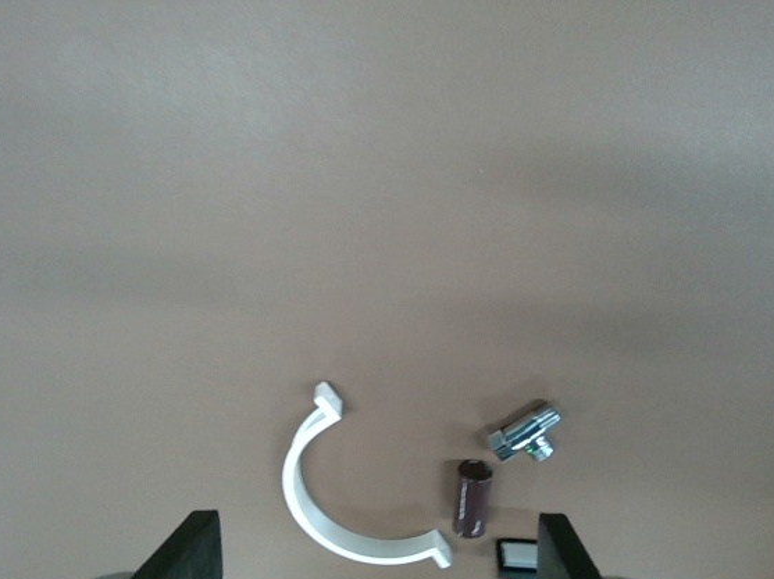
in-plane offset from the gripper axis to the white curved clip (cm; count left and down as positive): +4.0, +15.2
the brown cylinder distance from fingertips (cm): 28.9
